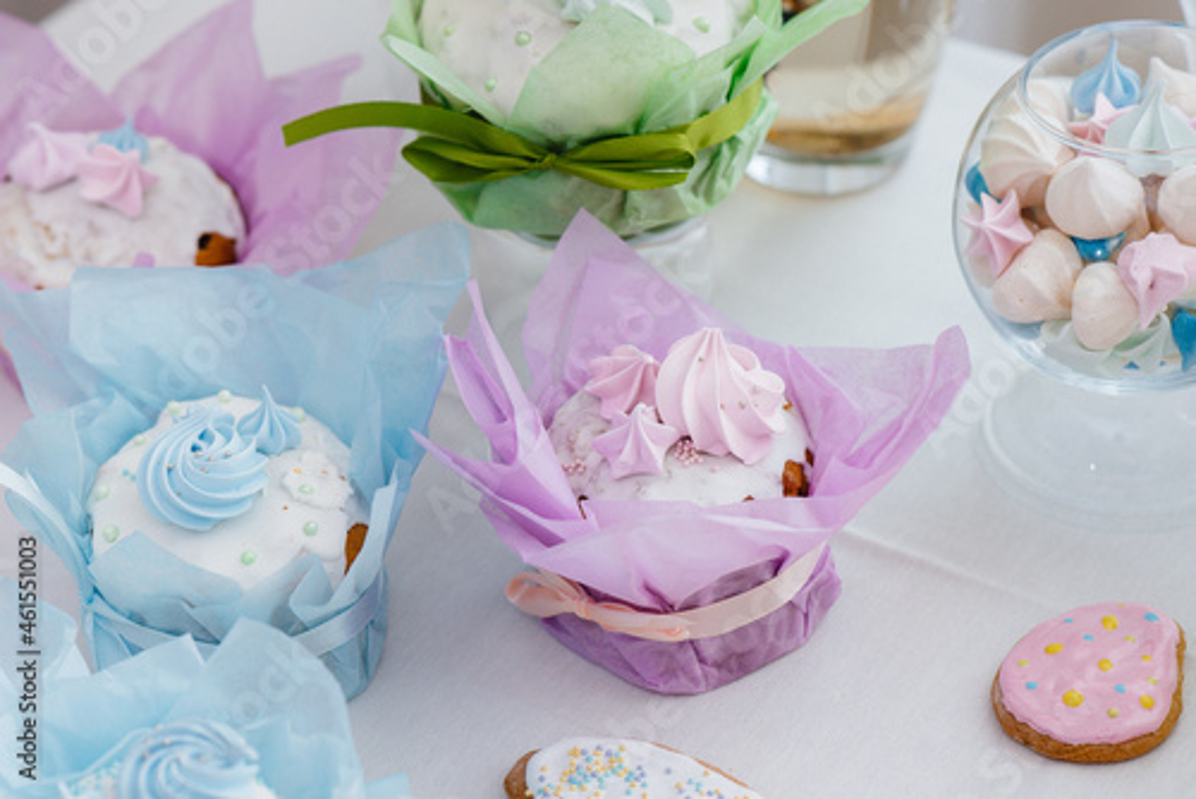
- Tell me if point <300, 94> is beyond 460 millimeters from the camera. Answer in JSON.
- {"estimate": true}
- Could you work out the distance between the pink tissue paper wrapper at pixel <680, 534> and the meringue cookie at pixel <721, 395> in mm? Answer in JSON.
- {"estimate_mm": 61}
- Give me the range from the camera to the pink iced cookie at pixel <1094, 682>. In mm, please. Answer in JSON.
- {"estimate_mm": 736}
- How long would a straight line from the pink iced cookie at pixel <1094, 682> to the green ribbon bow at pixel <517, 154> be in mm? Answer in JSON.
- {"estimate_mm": 254}
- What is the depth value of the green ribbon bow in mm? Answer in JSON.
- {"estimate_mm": 803}
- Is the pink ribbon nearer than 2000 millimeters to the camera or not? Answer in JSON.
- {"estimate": true}
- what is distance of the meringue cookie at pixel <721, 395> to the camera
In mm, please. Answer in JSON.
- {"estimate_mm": 747}
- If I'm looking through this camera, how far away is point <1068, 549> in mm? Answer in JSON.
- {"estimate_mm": 797}
